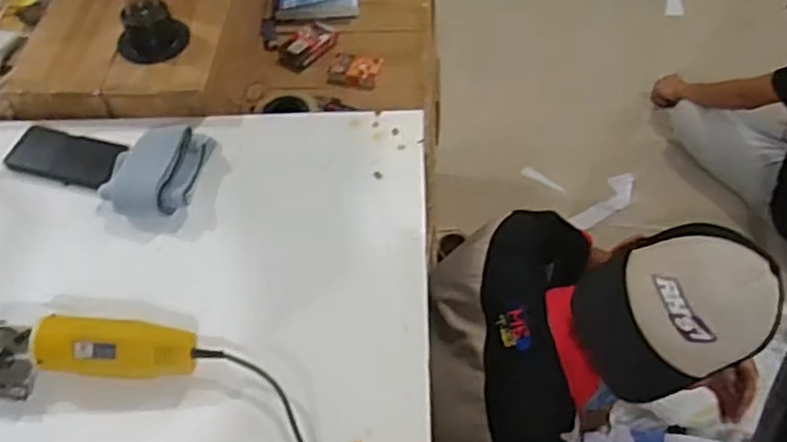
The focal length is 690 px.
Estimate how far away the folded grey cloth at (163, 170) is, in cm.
91.9
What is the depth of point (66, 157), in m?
0.962
